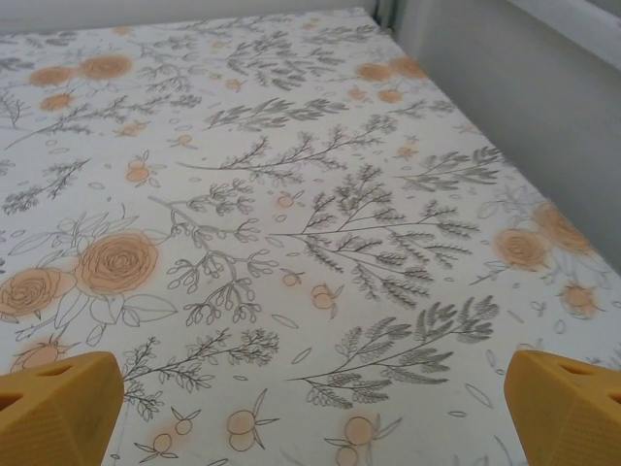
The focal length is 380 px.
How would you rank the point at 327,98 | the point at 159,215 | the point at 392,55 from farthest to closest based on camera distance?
the point at 392,55, the point at 327,98, the point at 159,215

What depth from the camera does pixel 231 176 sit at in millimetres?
241

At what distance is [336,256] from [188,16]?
0.33m

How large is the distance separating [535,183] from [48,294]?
359 millimetres

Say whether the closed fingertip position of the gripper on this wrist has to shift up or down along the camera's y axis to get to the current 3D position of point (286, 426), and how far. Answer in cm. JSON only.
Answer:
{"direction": "down", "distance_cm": 4.4}

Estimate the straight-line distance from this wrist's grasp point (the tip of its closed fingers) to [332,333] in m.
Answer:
0.09

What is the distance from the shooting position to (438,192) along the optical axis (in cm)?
24.4

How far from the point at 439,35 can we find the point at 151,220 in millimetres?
359

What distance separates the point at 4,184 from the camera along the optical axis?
0.23 metres

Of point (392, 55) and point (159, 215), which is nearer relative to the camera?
point (159, 215)

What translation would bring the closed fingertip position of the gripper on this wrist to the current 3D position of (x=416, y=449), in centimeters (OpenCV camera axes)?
(4.1, 5.2, 5.7)

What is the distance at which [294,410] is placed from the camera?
157 millimetres

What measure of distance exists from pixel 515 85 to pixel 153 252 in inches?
12.69

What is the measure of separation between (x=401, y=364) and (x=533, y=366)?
0.09 meters

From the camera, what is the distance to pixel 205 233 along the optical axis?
212 mm

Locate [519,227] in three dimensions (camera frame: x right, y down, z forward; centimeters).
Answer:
(12.6, -0.3, 22.9)

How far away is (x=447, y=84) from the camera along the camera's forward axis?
0.40 metres

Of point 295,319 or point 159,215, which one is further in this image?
point 159,215

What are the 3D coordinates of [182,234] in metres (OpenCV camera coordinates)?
(-0.071, 0.001, 0.211)

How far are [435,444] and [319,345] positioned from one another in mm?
61

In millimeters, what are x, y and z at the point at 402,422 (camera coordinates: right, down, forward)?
(37, 79, 157)

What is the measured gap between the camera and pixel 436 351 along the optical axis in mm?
177

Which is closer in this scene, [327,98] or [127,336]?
[127,336]

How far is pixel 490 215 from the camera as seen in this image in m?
0.23

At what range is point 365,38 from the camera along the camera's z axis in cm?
37.4

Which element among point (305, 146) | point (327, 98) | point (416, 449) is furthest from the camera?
point (327, 98)

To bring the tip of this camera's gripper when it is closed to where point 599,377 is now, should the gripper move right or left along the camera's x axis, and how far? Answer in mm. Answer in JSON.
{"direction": "right", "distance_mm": 57}
